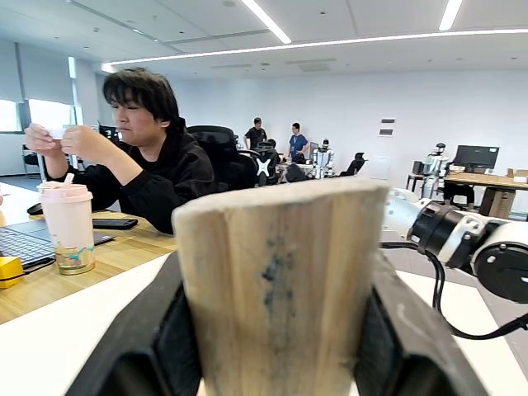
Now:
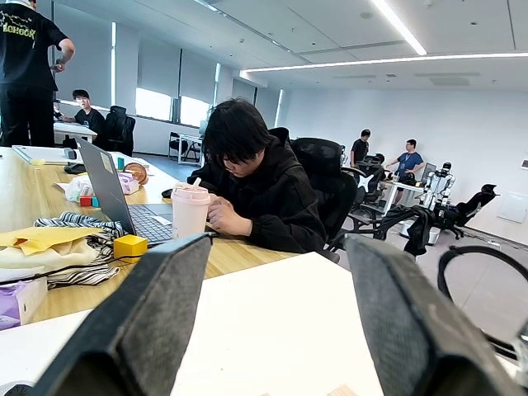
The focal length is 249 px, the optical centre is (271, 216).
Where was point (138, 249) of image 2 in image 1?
[10, 270]
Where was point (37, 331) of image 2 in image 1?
out of view
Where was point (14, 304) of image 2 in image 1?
out of view
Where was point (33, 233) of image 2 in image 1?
out of view
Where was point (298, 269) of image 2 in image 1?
hidden
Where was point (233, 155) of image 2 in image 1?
moved
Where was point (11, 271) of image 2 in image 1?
out of view
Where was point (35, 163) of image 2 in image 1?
out of view
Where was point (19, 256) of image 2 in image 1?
out of view
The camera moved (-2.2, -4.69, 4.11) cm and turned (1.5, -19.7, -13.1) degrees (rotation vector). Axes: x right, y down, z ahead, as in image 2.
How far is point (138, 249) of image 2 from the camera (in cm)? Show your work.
Match in image 1: (10, 270)
Lens distortion: small
Corrected for the turn = (10, 270) rotated by (-1.5, 19.7, 13.1) degrees = (141, 225)
Disparity in y = 225 - 249 = -24 px
Pixels from centre = 225 - 216 = 9 px
Depth = (focal length * move down - pixels from centre * move ahead) / disparity = (249 * (-4.69) - 9 * 4.11) / (-24) = (-1167.81 - 36.99) / (-24) = -1204.8 / (-24) = 50.2 cm
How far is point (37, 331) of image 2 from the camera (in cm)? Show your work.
Match in image 1: out of view, so can't triangulate
Depth by eye: about 31.4 cm
